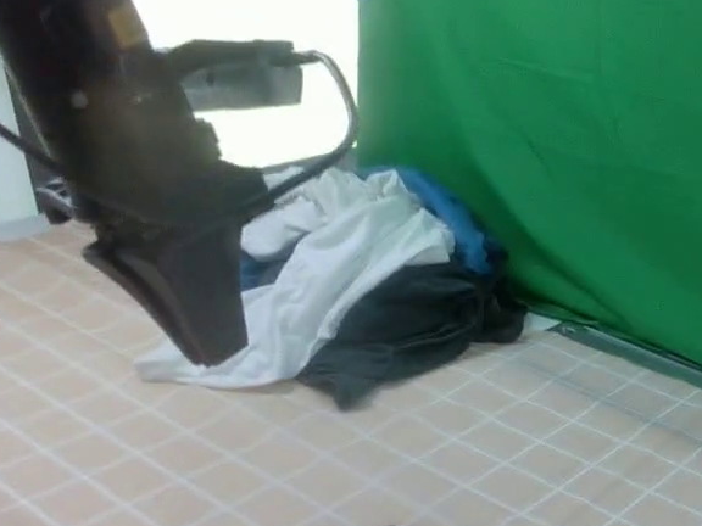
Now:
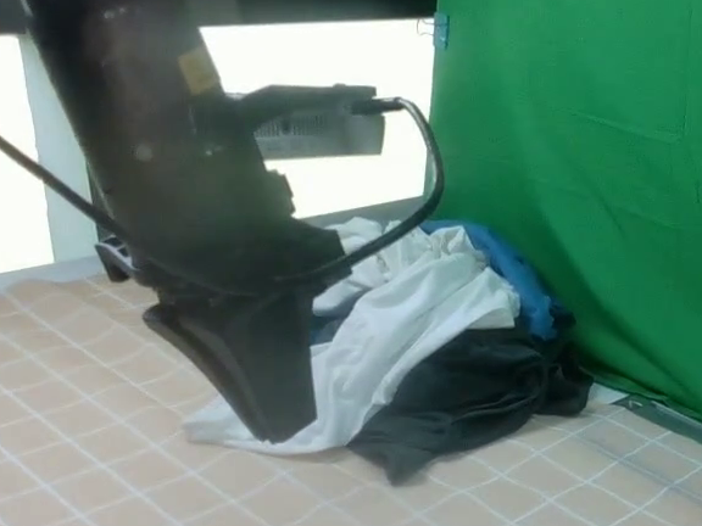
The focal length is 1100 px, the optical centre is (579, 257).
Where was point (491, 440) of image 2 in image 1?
[432, 367]
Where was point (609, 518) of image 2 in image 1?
[544, 429]
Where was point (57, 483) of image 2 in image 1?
[19, 424]
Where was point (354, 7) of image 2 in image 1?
out of view
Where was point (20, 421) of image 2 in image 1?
out of view
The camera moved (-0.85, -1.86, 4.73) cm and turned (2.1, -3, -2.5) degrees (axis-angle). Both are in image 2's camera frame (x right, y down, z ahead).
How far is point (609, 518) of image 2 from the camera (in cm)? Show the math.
In image 1: (544, 429)
Lens distortion: small
Corrected for the turn = (544, 429) rotated by (-2.1, 3, 2.5) degrees = (593, 470)
Parallax in y = 470 - 518 = -48 px
Pixels from centre = 470 - 257 = 213 px
Depth = (focal length × move down - pixels from centre × move ahead) / parallax = (1100 × (-1.86) - 213 × 4.73) / (-48) = (-2046 - 1007.49) / (-48) = -3053.49 / (-48) = 63.6 cm
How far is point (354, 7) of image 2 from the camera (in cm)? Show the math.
In image 1: out of view, so can't triangulate
Depth by eye ≈ 91.9 cm
